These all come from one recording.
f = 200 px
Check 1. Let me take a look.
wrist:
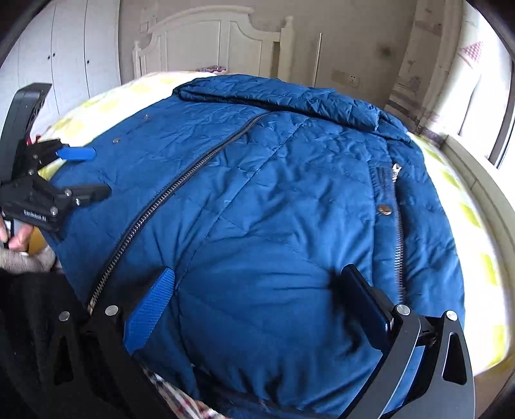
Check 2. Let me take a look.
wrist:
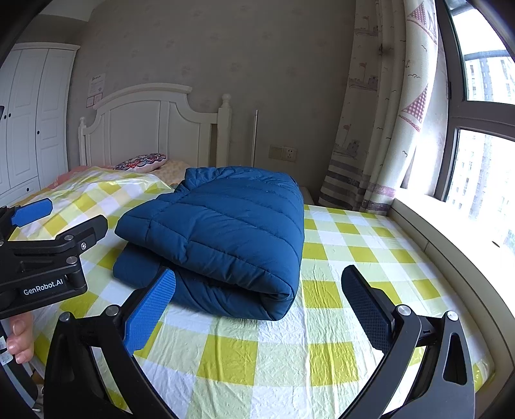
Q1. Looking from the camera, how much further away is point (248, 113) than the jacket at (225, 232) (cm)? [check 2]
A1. Point (248, 113) is 88.5 cm farther back.

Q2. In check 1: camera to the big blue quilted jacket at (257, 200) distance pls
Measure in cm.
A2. Approximately 15.2 cm.

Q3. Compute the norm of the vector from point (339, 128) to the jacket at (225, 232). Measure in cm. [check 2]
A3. Around 91.5 cm.

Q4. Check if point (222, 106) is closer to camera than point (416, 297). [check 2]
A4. No

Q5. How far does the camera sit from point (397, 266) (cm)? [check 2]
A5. Depth: 32.0 cm.

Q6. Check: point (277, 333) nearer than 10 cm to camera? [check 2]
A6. No

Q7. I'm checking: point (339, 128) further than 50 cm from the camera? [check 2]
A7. Yes

